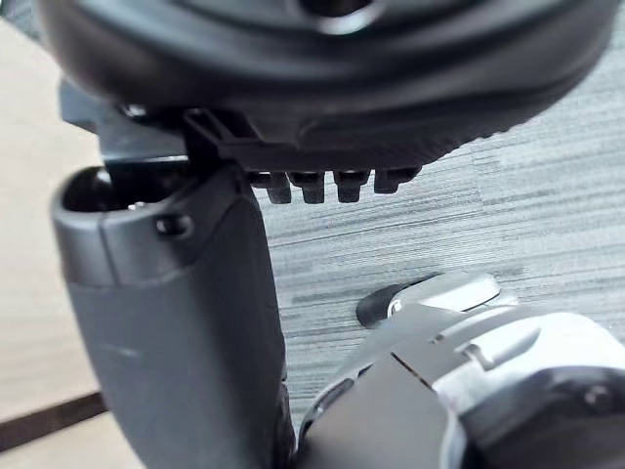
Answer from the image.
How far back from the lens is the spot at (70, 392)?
About 34.4 centimeters.

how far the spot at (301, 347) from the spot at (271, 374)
About 56.4 centimeters.

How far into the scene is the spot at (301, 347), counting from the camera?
About 60.1 centimeters.

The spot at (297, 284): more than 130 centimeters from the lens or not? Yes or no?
No.

